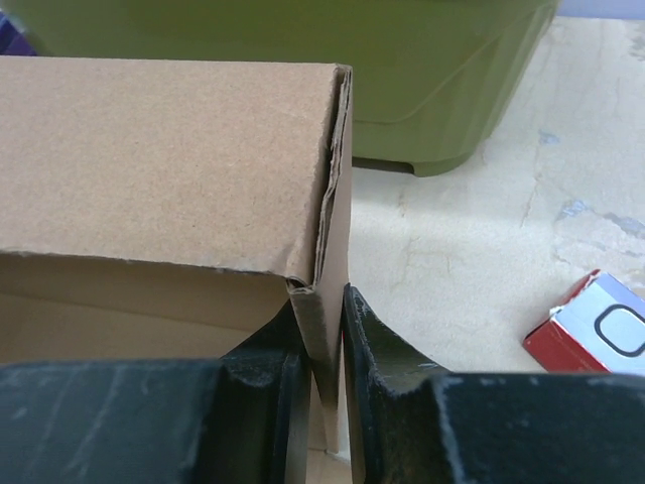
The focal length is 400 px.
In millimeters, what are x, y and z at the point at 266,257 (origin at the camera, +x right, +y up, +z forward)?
(-10, -2, 64)

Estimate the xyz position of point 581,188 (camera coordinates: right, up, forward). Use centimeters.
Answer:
(18.5, 4.4, 29.0)

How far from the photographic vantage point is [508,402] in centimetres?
3.2

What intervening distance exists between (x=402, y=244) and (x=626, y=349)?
0.446 ft

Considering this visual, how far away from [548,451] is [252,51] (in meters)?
0.235

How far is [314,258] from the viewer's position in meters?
0.071

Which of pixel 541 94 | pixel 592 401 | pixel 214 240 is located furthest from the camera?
pixel 541 94

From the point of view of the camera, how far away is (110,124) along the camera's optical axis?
0.084 metres

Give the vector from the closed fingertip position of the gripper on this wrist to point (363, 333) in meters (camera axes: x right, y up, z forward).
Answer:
(0.009, -0.003, -0.052)

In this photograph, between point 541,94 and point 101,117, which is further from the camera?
point 541,94

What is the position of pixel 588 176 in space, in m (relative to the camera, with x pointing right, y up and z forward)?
(0.194, 0.054, 0.295)

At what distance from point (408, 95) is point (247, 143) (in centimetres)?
17.5

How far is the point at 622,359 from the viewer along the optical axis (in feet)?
0.617

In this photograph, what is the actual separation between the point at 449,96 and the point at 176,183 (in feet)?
0.640

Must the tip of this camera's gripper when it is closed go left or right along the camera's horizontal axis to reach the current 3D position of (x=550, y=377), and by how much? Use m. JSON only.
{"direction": "right", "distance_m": 0.020}

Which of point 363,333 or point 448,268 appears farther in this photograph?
point 448,268

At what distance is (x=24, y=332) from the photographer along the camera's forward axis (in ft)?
0.795

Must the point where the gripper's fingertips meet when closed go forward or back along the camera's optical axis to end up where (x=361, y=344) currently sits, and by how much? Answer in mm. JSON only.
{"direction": "back", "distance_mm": 58}

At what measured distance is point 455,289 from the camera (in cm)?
25.5

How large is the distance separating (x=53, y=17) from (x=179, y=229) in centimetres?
24.0

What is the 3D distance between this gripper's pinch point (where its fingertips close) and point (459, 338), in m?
0.125

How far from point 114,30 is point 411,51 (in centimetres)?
16.8

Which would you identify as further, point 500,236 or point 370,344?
point 500,236

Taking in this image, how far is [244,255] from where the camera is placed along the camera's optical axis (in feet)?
0.212

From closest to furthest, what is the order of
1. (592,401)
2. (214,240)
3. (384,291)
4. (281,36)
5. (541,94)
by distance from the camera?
(592,401)
(214,240)
(281,36)
(384,291)
(541,94)

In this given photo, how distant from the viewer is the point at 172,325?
0.759 feet

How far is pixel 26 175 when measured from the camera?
0.254ft
